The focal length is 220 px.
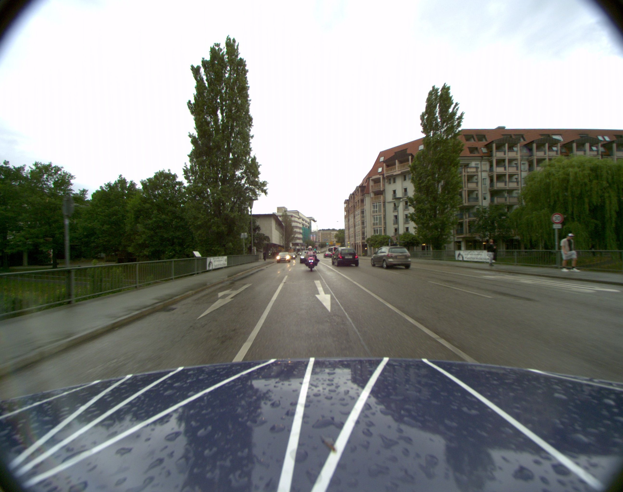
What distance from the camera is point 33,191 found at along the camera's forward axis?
29.8 metres

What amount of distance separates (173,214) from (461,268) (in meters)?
31.9

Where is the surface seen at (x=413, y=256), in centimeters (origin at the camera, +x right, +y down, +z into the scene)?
(604, 51, 1311)

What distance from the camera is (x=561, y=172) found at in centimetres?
2824

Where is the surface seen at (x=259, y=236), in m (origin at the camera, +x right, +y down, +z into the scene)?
(-10.44, -2.39, 43.25)

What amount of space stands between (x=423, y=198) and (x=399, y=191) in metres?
15.5

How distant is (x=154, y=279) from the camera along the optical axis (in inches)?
368

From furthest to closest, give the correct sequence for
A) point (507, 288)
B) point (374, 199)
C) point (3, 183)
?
point (374, 199), point (3, 183), point (507, 288)

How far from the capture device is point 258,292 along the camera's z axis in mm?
8316

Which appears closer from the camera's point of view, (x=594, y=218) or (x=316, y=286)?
(x=316, y=286)

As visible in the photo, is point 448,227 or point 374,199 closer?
point 448,227

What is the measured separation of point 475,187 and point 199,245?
4634 cm

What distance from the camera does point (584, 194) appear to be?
2727cm

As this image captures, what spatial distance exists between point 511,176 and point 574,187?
1510 cm

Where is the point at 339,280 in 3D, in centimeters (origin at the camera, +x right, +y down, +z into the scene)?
(125, 151, 1021)

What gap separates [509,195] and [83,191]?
7108cm

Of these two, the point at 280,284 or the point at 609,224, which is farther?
the point at 609,224

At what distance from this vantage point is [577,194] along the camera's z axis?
27.3 m

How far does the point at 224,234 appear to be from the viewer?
31.6 m

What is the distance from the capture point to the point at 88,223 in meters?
28.4

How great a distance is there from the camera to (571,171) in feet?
89.1

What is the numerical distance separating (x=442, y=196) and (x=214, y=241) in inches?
1238

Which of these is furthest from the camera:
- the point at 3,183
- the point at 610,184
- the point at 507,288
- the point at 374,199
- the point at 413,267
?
the point at 374,199
